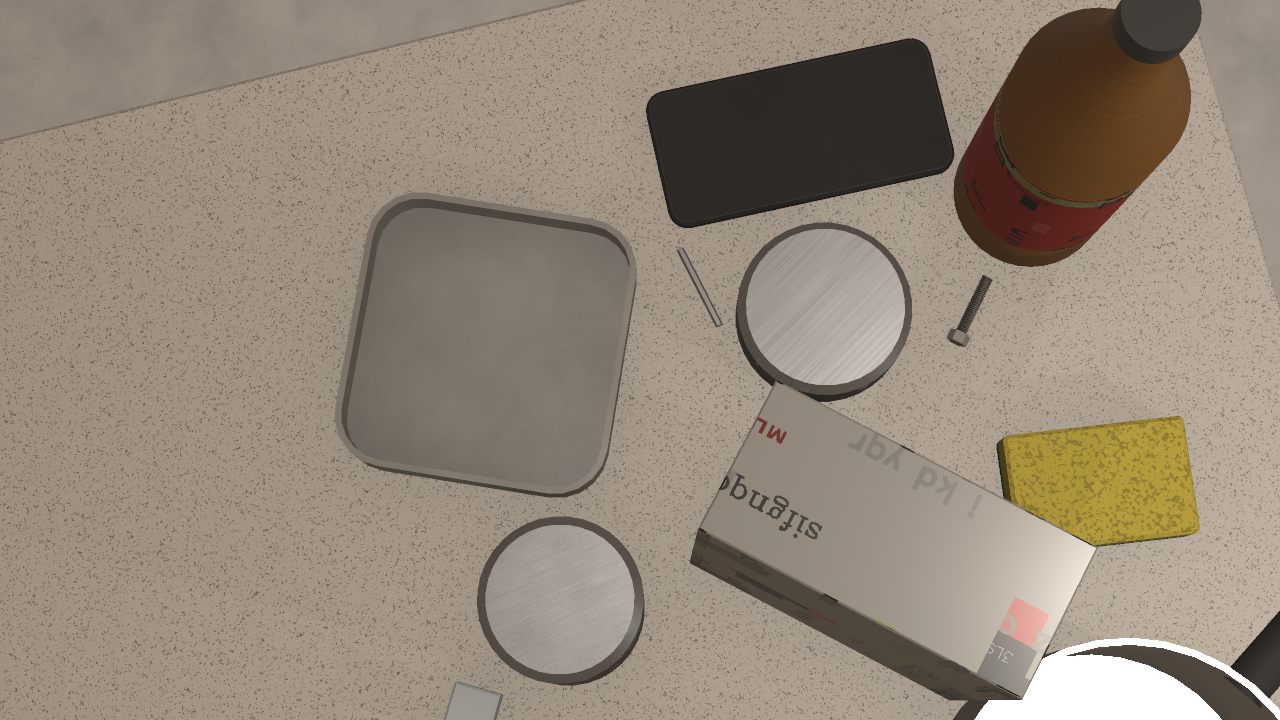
- Depth estimate for the can at column 561, row 601, please.
- ~100.0cm.
- depth from camera for the sponge at column 1105, row 480
- ~109.1cm.
- Relative to the camera, is the point at column 1159, row 264 nearer than the point at column 775, row 524? (yes/no)
- No.
- Tell me the distance from the viewpoint to the point at column 534, row 223.
- ~113.3cm.
